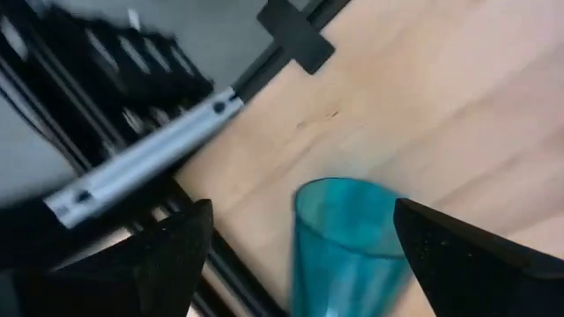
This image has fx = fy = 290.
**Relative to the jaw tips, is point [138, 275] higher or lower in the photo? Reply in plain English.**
In the photo, point [138, 275] appears lower than the jaw tips.

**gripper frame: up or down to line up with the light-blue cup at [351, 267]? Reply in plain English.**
To aim directly at the light-blue cup at [351, 267], the end effector must shift, in its own frame, down.

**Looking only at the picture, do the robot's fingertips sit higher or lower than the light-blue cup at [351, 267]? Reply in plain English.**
In the picture, the robot's fingertips appear higher than the light-blue cup at [351, 267].

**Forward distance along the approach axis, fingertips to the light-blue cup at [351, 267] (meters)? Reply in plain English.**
Along where the gripper points, the separation between its tips and the light-blue cup at [351, 267] is 0.055 m.

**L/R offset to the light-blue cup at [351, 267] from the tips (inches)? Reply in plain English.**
The lateral offset of the light-blue cup at [351, 267] from the gripper fingertips is 1.4 in to the right.

